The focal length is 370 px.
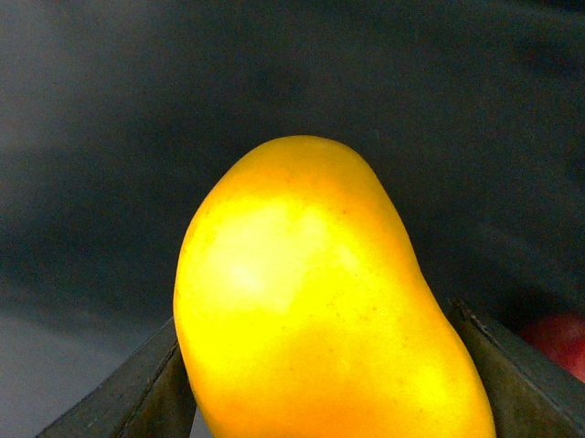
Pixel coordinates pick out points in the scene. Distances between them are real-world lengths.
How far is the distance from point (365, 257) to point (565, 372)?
4.6 centimetres

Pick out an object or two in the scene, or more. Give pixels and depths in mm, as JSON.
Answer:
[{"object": "mango", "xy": [315, 292], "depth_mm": 66}]

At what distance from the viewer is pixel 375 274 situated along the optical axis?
67mm

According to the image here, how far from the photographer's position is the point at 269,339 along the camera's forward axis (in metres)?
0.07

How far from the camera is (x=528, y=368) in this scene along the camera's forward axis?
0.234 feet

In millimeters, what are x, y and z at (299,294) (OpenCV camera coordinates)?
(1, 13, 66)

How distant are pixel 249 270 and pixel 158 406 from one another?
31 mm

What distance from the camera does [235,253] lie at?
0.07 m

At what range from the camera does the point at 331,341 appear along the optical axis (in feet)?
0.21

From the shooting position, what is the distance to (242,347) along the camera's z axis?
0.216 feet

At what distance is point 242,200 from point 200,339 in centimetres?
2.8

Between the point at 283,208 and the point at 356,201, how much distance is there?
1.4 cm

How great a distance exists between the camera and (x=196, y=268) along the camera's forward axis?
70 millimetres

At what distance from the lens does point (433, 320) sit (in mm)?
71

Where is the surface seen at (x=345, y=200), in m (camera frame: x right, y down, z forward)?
(0.010, -0.004, 0.070)
